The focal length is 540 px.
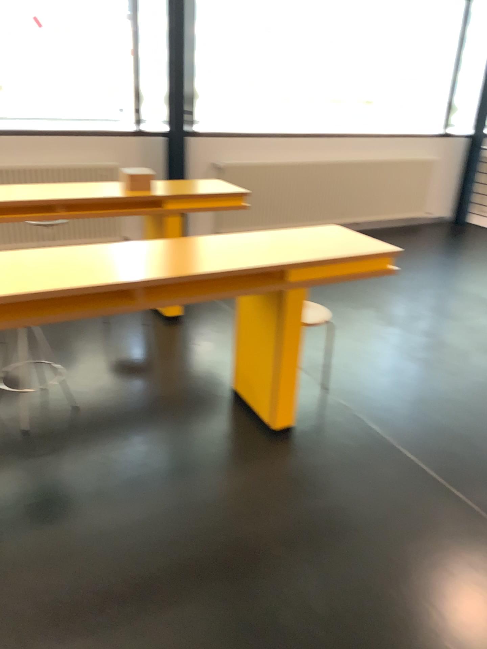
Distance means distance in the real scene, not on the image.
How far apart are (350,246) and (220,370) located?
1129 millimetres

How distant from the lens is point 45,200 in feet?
10.6

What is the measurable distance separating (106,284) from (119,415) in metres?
0.99

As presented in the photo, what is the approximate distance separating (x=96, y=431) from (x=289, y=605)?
124cm

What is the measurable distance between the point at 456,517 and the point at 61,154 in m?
4.25

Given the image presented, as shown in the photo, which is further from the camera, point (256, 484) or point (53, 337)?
point (53, 337)

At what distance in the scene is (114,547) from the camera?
1.93m

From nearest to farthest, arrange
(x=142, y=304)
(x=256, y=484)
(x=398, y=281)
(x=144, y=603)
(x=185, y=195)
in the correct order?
(x=144, y=603), (x=142, y=304), (x=256, y=484), (x=185, y=195), (x=398, y=281)

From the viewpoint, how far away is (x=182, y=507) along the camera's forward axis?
214 cm

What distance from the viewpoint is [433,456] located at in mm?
2539

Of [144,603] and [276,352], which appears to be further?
[276,352]

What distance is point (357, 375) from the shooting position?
127 inches

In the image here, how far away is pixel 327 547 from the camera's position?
199 centimetres

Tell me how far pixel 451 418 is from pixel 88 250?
6.66ft

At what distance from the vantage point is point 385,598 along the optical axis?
1801mm

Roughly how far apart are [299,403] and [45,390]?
134 cm

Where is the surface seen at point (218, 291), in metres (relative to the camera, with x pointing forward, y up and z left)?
(2.13, 0.10, 0.10)

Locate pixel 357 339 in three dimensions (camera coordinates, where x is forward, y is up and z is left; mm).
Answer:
(3686, -154, -792)

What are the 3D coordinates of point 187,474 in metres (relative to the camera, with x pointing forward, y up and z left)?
(2.32, -0.68, 0.24)

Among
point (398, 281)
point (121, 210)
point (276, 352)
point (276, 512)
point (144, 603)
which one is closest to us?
point (144, 603)

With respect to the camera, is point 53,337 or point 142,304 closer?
point 142,304

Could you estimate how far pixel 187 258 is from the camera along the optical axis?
221 cm

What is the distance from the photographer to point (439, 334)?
3895mm
